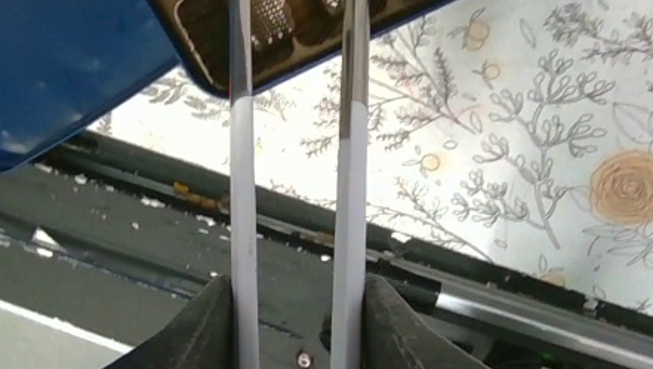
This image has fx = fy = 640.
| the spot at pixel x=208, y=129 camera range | 35.3 cm |
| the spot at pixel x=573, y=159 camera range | 31.6 cm |
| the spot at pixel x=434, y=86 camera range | 31.6 cm |
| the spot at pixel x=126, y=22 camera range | 33.7 cm |
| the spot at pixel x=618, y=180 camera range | 31.5 cm |
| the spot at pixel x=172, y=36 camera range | 27.4 cm |
